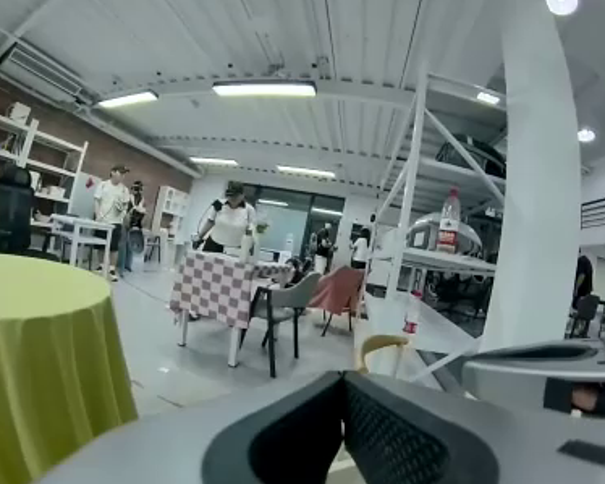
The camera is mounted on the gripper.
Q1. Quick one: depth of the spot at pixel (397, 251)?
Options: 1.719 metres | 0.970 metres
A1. 0.970 metres

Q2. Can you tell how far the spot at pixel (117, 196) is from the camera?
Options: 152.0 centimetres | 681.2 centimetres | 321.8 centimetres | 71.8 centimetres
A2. 321.8 centimetres

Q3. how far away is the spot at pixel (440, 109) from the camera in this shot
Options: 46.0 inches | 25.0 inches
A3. 46.0 inches

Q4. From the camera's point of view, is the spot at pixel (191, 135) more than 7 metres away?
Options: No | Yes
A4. No

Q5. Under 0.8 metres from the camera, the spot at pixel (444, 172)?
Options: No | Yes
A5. No

